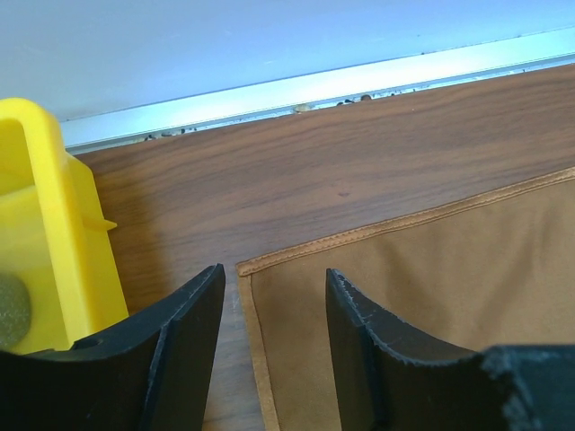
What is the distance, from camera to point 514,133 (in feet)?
0.716

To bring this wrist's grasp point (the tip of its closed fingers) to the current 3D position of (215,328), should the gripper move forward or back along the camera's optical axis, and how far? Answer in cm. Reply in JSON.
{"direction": "back", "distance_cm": 2.0}

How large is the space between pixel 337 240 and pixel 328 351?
0.064 metres

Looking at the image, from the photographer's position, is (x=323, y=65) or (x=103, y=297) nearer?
(x=103, y=297)

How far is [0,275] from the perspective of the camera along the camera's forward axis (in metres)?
0.202

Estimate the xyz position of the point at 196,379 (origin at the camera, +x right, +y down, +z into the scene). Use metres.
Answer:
(-0.029, 0.048, 0.104)

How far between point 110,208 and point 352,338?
0.191 m

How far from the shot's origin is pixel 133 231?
8.53 inches

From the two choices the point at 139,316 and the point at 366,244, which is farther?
the point at 366,244

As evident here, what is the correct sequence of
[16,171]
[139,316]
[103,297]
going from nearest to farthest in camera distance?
[139,316] < [103,297] < [16,171]

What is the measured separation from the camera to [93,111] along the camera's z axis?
0.242 meters

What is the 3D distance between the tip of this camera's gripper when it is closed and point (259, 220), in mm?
72

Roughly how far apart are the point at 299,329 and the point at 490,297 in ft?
0.364

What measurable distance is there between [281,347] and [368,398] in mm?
136

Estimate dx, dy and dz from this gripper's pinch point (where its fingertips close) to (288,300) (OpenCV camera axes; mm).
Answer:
(6, 23, 55)

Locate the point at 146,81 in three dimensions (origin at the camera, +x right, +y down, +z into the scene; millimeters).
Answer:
(-94, -88, 222)

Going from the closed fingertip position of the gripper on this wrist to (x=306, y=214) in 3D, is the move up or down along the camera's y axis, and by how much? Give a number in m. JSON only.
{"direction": "up", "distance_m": 0.027}

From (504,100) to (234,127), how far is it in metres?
0.175

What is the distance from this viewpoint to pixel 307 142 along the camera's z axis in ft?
0.732

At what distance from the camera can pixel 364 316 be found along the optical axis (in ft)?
0.305

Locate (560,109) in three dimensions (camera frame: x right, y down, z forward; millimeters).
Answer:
(169, -69, 219)

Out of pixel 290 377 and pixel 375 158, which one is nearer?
pixel 290 377

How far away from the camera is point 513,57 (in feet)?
0.748

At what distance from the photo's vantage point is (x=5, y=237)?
0.216 m

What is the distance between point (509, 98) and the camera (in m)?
0.222

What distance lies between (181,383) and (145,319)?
19 millimetres

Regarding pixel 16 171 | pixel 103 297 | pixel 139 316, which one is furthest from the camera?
pixel 16 171
